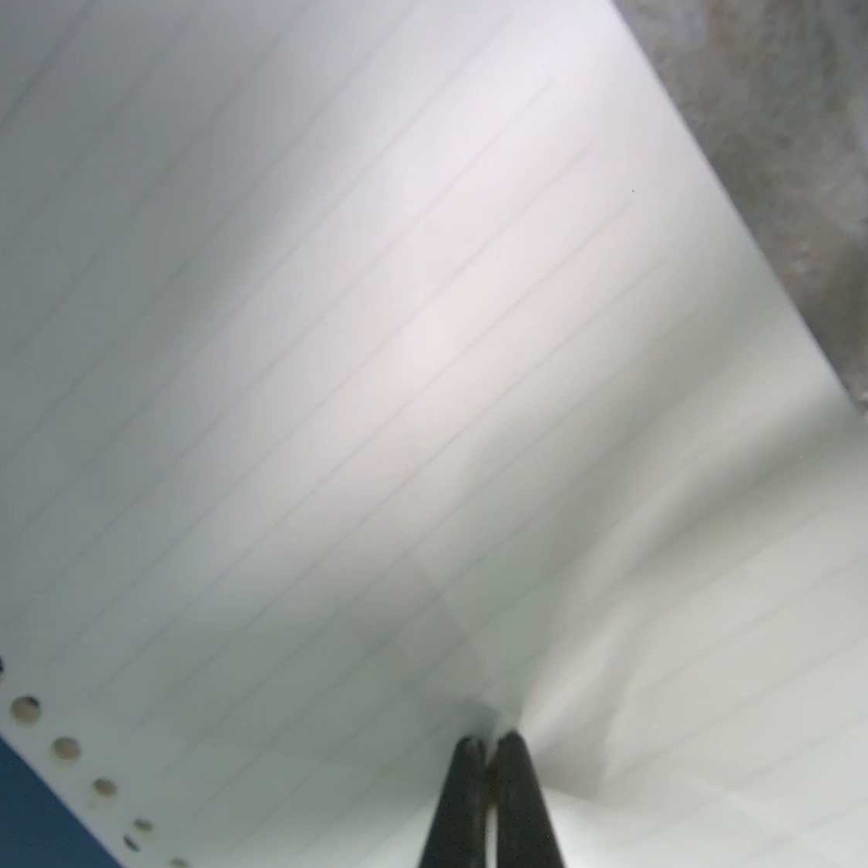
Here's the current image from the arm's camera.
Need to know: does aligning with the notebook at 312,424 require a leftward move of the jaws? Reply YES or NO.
YES.

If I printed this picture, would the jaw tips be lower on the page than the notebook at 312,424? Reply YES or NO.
YES.

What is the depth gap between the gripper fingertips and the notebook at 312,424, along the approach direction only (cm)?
0.9cm in the pointing direction.

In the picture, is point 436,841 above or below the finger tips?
Point 436,841 appears below the finger tips in the picture.

